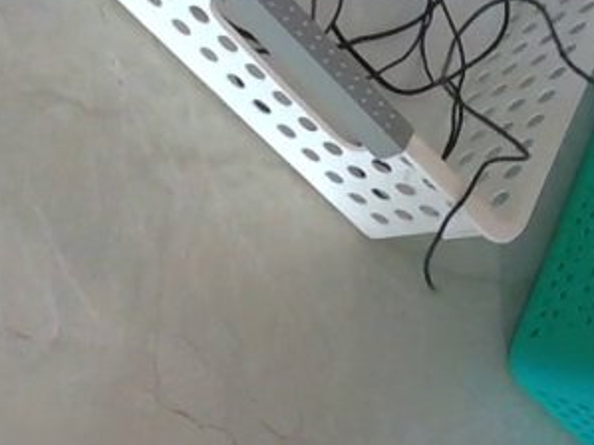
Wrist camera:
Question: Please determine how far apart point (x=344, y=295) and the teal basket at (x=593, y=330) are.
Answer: About 4.6 inches.

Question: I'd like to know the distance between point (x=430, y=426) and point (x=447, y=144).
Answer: About 5.4 inches.

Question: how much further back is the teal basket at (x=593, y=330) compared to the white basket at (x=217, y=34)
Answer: About 2.8 inches.

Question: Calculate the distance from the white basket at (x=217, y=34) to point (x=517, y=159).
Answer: About 5.3 inches.

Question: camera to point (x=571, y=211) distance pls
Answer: About 17.5 inches.

